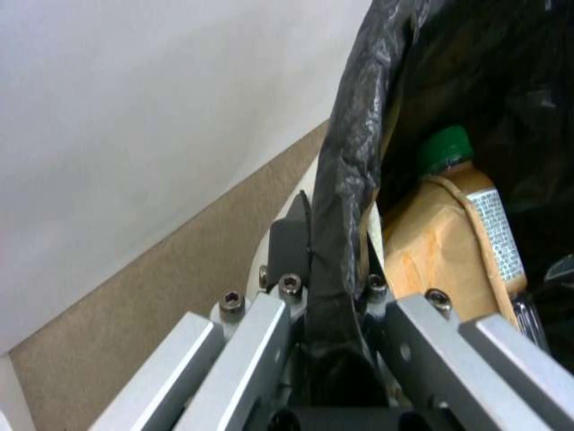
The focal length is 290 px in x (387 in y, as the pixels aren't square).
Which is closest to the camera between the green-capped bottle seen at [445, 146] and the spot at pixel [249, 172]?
The closer one is the green-capped bottle seen at [445, 146].
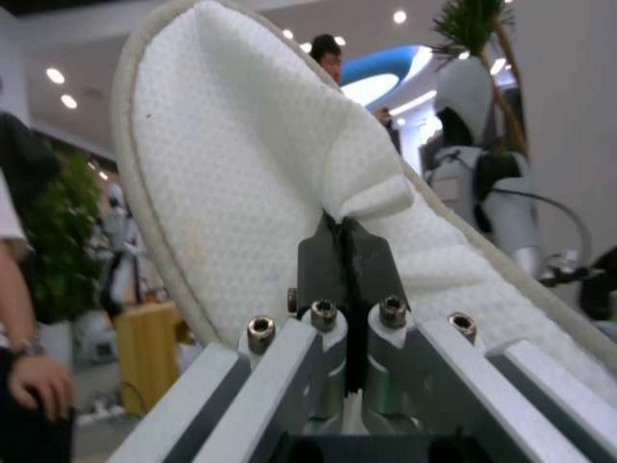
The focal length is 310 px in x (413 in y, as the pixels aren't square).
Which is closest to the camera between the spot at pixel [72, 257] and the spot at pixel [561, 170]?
The closer one is the spot at pixel [561, 170].
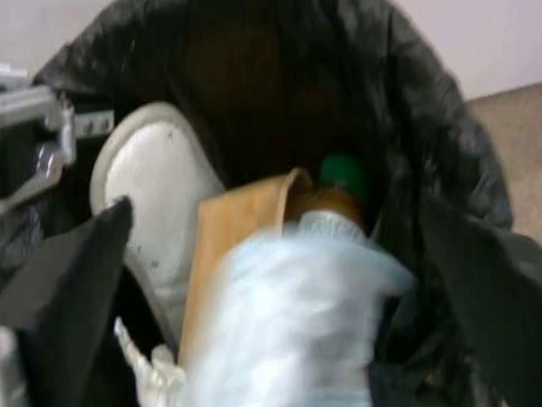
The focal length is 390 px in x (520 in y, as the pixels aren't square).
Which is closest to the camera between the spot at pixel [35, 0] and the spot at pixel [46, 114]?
The closer one is the spot at pixel [46, 114].
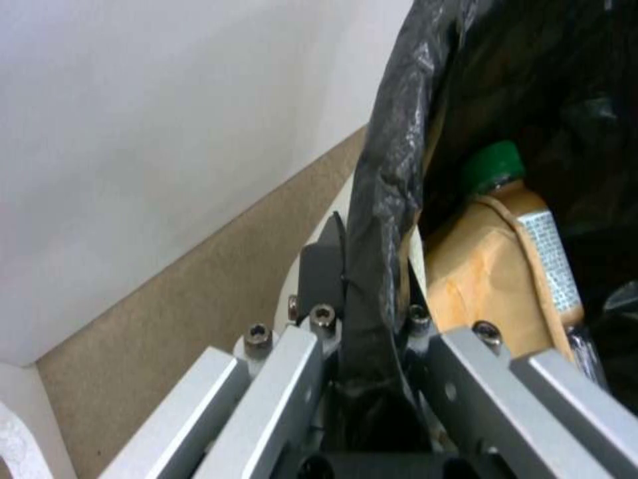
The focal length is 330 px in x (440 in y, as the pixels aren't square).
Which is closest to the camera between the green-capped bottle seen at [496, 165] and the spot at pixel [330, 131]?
The closer one is the green-capped bottle seen at [496, 165].
